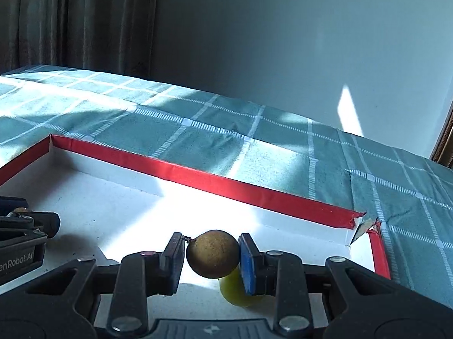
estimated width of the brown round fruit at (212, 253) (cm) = 2.5
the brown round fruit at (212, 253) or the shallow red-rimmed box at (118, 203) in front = brown round fruit
